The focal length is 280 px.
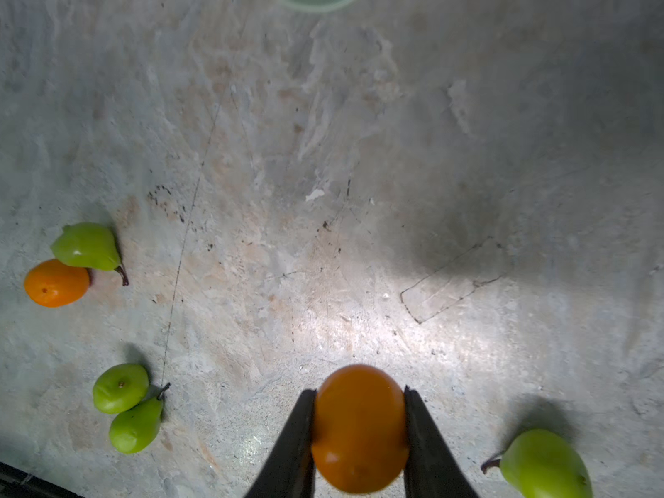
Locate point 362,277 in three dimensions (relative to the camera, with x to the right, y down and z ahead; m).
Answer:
(0.018, 0.014, 0.151)

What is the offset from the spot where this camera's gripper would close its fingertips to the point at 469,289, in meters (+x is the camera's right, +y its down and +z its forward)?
(0.060, -0.031, 0.037)

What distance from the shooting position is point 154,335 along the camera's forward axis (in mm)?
224

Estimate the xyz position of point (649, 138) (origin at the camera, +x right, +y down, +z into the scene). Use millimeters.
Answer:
(122, -40, 95)

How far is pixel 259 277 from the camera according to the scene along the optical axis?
0.580 feet

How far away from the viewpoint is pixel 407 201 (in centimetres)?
13.4

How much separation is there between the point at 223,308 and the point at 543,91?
20.4 centimetres

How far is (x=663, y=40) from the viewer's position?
0.088 m

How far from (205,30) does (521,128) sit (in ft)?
0.546

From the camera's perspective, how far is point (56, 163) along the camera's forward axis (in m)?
0.222

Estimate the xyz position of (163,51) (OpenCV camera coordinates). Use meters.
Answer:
(-0.095, -0.106, 0.169)

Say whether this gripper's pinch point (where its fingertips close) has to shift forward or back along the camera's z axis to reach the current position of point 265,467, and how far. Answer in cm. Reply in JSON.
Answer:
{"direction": "back", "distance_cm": 2.9}

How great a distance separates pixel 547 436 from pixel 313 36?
0.209 metres

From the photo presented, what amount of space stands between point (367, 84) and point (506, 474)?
19.0cm

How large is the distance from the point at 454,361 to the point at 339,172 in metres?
0.110

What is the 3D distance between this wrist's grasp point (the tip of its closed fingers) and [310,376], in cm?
9.0

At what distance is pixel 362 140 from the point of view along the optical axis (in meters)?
0.136

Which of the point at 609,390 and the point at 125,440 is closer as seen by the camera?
the point at 609,390

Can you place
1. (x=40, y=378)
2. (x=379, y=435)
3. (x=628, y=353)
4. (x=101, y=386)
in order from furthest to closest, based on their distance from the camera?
(x=40, y=378)
(x=101, y=386)
(x=628, y=353)
(x=379, y=435)

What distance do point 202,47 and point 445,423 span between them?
0.235 m

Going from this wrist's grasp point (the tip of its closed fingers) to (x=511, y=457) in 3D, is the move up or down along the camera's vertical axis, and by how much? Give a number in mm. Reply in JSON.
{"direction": "down", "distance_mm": 45}

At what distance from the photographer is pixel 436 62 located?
0.117 metres

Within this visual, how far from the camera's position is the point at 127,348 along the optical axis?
0.239m

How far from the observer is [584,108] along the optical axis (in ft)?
0.331

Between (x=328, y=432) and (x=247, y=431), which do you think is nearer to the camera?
(x=328, y=432)

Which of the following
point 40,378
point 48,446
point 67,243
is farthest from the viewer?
point 48,446
